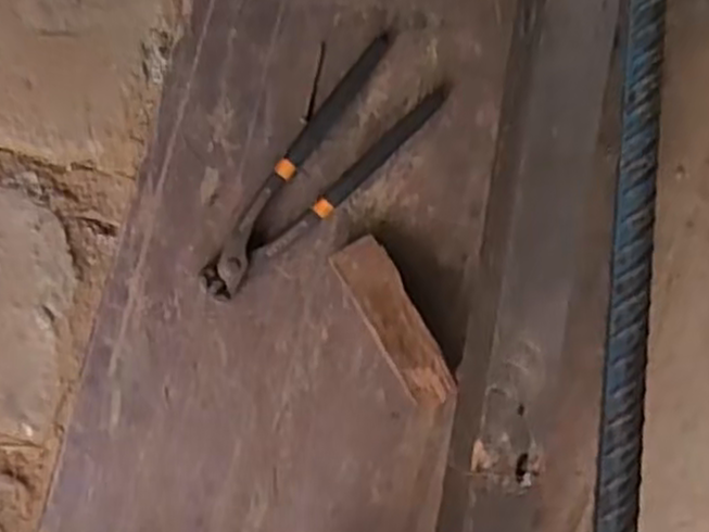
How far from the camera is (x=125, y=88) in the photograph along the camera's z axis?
0.614 meters

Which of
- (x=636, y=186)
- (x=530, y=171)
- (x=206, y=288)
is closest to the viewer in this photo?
(x=636, y=186)

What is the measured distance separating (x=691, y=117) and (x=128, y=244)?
0.440 meters

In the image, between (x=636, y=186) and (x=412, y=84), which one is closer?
(x=636, y=186)

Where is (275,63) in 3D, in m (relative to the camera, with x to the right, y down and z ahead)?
(-0.058, -0.149, 0.622)

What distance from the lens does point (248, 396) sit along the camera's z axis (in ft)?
2.094

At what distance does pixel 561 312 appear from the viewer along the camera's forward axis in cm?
52.2

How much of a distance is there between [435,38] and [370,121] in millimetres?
78

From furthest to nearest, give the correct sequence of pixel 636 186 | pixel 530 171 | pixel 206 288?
pixel 206 288
pixel 530 171
pixel 636 186

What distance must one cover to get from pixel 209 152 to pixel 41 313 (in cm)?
16.9

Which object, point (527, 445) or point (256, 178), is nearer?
point (527, 445)

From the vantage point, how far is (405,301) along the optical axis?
0.616 meters

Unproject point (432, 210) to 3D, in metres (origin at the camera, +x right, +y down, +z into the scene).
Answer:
(0.059, -0.042, 0.646)

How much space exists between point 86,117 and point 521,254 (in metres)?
0.328

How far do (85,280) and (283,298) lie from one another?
0.479 feet

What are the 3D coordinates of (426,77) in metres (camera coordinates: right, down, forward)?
(0.054, -0.141, 0.637)

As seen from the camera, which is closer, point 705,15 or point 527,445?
point 527,445

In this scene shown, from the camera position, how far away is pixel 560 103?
51.2 cm

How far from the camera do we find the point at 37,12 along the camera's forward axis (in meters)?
0.600

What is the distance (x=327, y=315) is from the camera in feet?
2.112

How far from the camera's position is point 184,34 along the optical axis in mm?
615

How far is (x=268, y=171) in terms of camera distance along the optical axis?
2.058ft

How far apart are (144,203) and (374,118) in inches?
7.14
